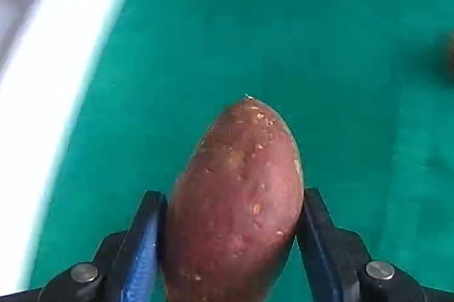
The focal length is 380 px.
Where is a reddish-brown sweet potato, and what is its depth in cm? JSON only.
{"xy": [233, 234], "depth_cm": 9.4}
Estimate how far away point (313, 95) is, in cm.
29.1
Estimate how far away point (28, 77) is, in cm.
36.5
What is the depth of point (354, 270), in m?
0.075
